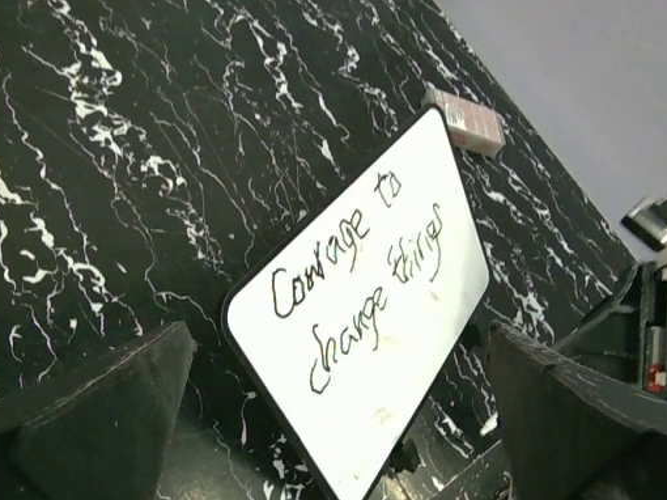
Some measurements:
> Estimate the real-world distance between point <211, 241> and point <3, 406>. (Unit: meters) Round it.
approx 0.39 meters
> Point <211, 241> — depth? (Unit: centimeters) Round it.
Somewhere near 47 centimeters.
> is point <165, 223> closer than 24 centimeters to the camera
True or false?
False.
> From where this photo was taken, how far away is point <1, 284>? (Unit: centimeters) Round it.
Somewhere near 38 centimeters.
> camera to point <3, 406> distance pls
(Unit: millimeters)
The camera is 83 millimeters from point <3, 406>.
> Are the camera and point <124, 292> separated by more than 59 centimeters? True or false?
False.
